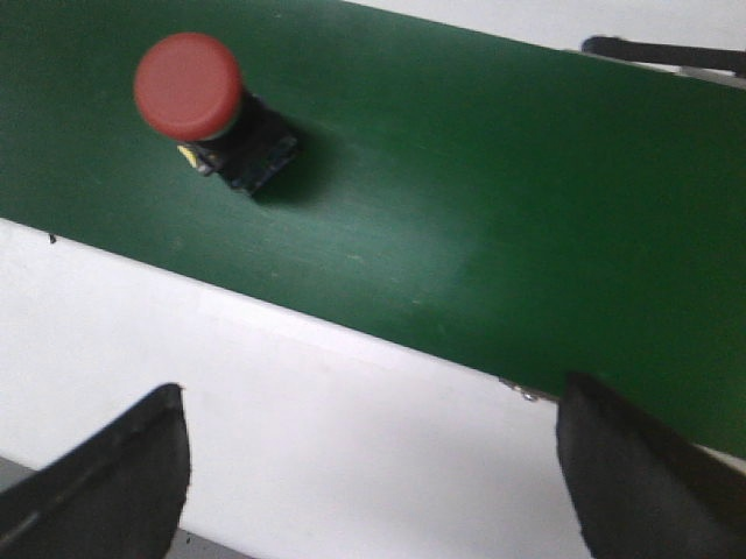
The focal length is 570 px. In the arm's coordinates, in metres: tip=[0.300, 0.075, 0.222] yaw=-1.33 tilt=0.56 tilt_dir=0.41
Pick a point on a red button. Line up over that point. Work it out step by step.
Red button: at (188, 78)
Spot straight below the gripper: (423, 395)
Offset right in the picture ≈ -0.065 m
Offset up in the picture ≈ 0.107 m
Picture right, in the arm's axes = (cos(yaw), sin(yaw)) = (cos(-1.33), sin(-1.33)) = (0.238, -0.971)
Picture up, in the arm's axes = (-sin(yaw), cos(yaw)) = (0.971, 0.238)
Move = offset right · picture right + offset up · picture up = -0.065 · (0.238, -0.971) + 0.107 · (0.971, 0.238) = (0.088, 0.089) m
Goal = tip + move = (0.300, 0.075) + (0.088, 0.089) = (0.388, 0.164) m
Length of the move = √(0.088² + 0.089²) = 0.125 m
Lined up to begin with (within 0.02 m)? 0.125 ≥ 0.02, so no
